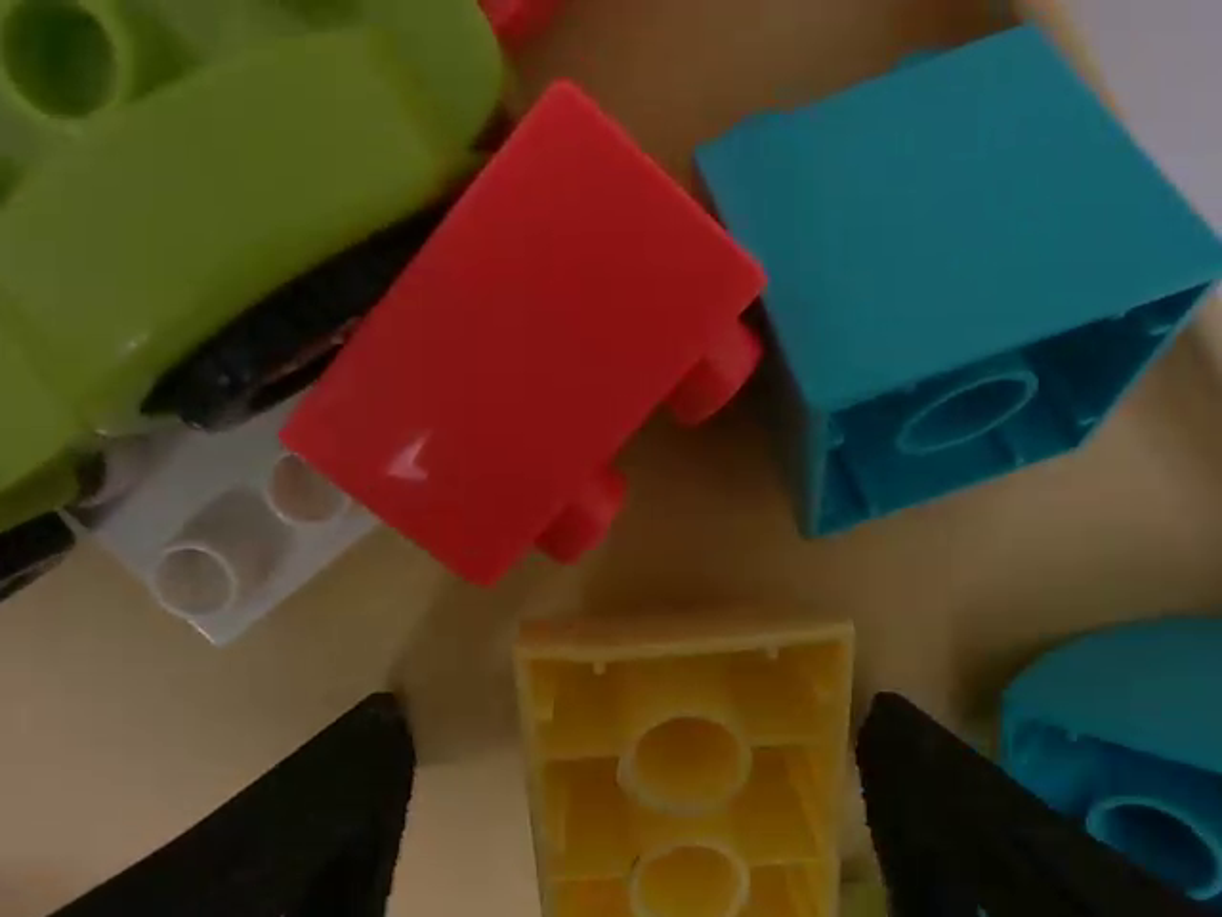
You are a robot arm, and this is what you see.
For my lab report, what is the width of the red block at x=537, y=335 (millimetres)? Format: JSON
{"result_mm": 19}
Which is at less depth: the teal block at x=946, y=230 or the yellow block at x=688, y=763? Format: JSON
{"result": "teal block"}
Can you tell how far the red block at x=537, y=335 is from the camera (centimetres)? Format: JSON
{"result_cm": 5.2}
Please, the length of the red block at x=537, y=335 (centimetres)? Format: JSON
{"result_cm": 3.2}
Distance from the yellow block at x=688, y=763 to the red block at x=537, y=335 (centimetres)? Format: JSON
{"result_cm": 5.0}
